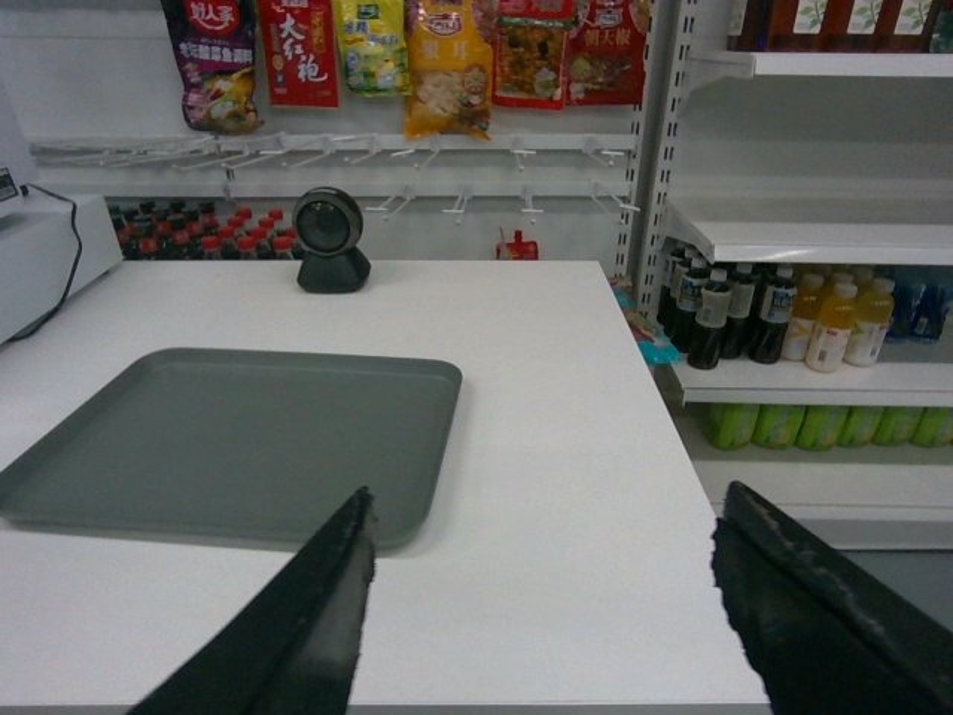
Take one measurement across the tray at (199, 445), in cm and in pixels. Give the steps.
Real size ≈ 33.5 cm
Edge pixels: (44, 437), (441, 458)
Size in the image = √((441 − 44)² + (458 − 437)²) = 398 px
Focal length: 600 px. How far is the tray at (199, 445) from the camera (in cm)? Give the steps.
Depth = focal length × real size ÷ size in the image = 600 × 33.5 ÷ 398 = 50.5 cm
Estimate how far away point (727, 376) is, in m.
1.188
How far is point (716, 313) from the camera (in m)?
1.158
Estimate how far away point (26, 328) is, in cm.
69.7
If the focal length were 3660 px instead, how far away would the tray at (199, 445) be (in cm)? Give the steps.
Depth = focal length × real size ÷ size in the image = 3660 × 33.5 ÷ 398 = 308.1 cm
